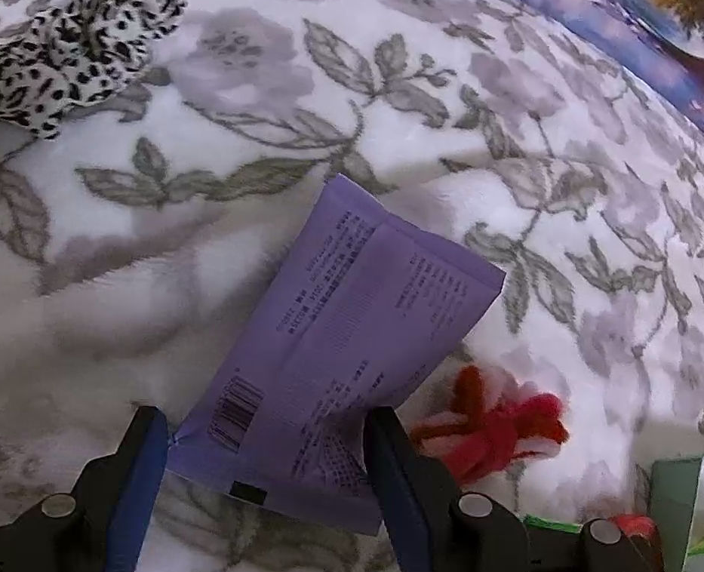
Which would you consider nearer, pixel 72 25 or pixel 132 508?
pixel 132 508

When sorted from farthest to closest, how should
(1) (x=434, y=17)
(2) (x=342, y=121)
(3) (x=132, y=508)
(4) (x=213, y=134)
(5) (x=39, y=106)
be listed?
(1) (x=434, y=17) > (2) (x=342, y=121) > (4) (x=213, y=134) > (5) (x=39, y=106) > (3) (x=132, y=508)

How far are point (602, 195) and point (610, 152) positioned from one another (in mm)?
62

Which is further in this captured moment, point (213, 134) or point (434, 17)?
point (434, 17)

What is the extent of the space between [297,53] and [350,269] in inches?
4.59

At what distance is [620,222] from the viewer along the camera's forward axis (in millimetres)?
226

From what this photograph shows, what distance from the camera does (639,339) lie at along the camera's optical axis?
20.5 cm

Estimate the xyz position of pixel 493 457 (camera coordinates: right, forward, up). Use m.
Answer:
(0.046, 0.133, -0.052)

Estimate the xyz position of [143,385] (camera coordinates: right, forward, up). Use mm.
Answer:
(-59, 122, -29)

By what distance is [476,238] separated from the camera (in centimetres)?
18.2

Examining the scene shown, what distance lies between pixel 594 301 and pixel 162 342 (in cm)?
18.6

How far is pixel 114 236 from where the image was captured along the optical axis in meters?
0.13

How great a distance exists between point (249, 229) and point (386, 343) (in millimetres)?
53

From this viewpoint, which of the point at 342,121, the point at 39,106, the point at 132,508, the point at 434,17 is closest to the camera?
the point at 132,508

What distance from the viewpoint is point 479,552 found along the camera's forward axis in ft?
0.22

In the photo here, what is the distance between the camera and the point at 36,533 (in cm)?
5.7

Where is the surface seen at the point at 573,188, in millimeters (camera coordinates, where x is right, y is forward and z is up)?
(109, 203, 46)

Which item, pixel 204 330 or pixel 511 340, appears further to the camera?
pixel 511 340

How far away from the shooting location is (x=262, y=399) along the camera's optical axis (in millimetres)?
120

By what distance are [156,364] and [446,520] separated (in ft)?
0.30

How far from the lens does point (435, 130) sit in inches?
7.72

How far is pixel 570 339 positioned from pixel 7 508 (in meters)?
0.22

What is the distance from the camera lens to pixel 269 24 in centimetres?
18.8
